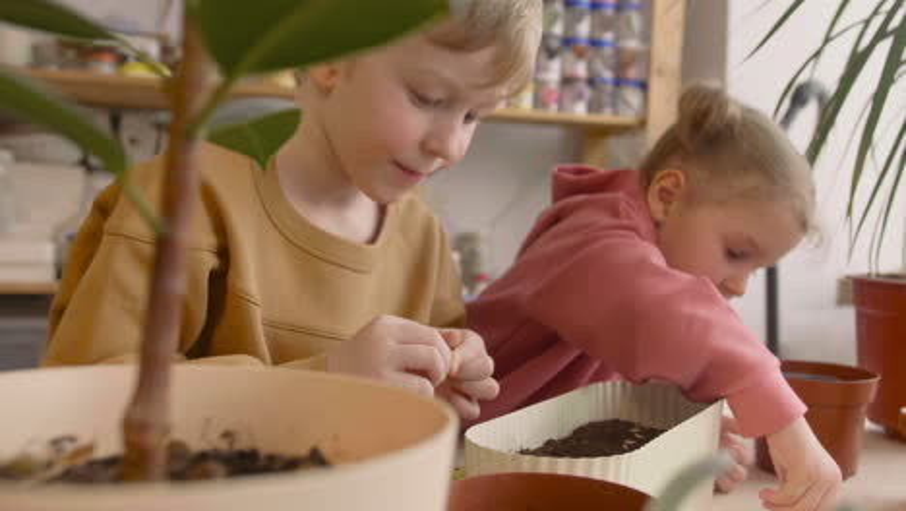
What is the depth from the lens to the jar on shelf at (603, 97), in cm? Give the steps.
Edges: (602, 77), (602, 114)
Real span across the line of sight: about 10.0 cm
Span in pixels = 114 - 77 = 37 px
Focal length: about 820 px
Depth = focal length * real span / span in pixels = 820 * 10.0 / 37 = 221.6 cm
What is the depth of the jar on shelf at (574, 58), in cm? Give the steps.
Edges: (577, 36), (575, 79)
Real span across the line of sight: about 11.4 cm
Span in pixels = sqrt((577 - 575)^2 + (79 - 36)^2) = 43 px
Depth = focal length * real span / span in pixels = 820 * 11.4 / 43 = 217.4 cm
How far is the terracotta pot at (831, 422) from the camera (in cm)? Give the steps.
Edges: (798, 359), (771, 472)
Real span across the line of sight: about 10.7 cm
Span in pixels = sqrt((798 - 771)^2 + (472 - 359)^2) = 116 px
Depth = focal length * real span / span in pixels = 820 * 10.7 / 116 = 75.6 cm
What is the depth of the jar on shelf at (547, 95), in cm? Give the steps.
Edges: (547, 80), (547, 110)
Real span across the line of sight: about 7.9 cm
Span in pixels = 110 - 80 = 30 px
Depth = focal length * real span / span in pixels = 820 * 7.9 / 30 = 215.9 cm
